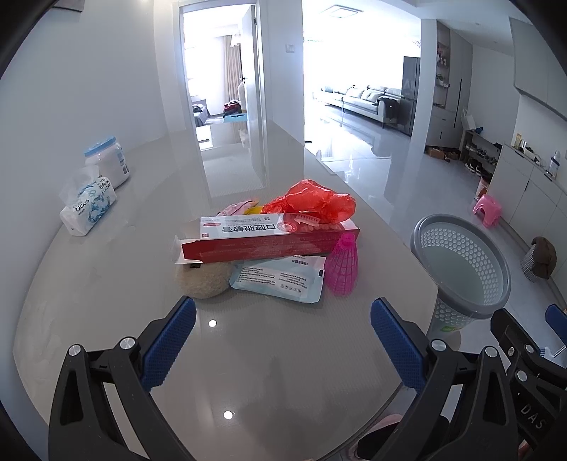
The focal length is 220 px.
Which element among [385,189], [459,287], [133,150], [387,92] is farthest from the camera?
[387,92]

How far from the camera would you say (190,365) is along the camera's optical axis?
0.628ft

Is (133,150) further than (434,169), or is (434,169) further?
(434,169)

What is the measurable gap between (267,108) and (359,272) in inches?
87.73

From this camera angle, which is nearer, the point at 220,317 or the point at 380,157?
the point at 220,317

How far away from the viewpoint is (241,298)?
259 mm

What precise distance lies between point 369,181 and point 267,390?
2163mm

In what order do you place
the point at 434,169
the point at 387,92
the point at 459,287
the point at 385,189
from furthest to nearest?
the point at 387,92 > the point at 434,169 > the point at 385,189 > the point at 459,287

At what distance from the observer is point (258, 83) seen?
6.349ft

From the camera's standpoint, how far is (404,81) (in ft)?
9.624

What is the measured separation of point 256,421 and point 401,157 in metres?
3.199

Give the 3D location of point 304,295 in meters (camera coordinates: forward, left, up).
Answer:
(0.244, -0.024, -0.067)

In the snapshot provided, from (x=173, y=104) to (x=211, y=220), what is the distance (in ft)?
7.172

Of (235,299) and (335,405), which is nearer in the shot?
(335,405)

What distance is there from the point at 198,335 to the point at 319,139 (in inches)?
128.14

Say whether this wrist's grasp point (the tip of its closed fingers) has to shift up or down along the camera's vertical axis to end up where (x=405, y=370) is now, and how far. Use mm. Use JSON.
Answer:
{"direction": "down", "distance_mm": 19}

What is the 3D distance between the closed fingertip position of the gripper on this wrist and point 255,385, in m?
0.127

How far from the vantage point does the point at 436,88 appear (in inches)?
81.54

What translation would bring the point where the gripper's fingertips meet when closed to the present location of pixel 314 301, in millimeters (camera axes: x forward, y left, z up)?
(106, -35, -38)

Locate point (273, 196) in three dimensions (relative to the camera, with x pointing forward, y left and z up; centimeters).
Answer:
(42.9, 2.2, 8.2)

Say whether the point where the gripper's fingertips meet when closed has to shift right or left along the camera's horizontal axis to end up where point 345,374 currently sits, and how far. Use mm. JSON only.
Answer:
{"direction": "right", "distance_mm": 63}

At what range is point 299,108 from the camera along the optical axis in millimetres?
2070

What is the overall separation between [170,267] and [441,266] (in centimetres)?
58.5

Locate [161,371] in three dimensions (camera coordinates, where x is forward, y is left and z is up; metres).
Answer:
(0.065, 0.049, -0.054)

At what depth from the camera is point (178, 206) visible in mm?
421

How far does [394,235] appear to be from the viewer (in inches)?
13.12

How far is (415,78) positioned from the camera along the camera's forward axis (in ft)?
8.615
